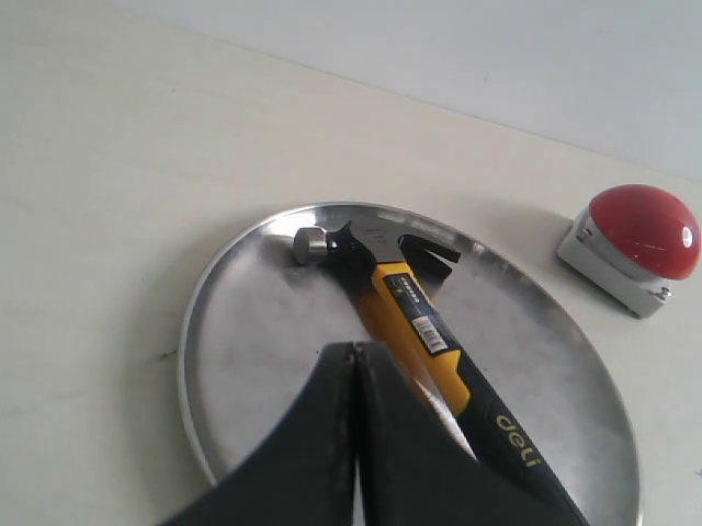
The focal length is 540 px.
Depth estimate for the spot at pixel [380, 21], please.
51.3 centimeters
what is distance of the spot at pixel [64, 132] to the camera
35.9 centimeters
How far away from the viewer does the spot at pixel [108, 254] sit?
29.9 centimeters
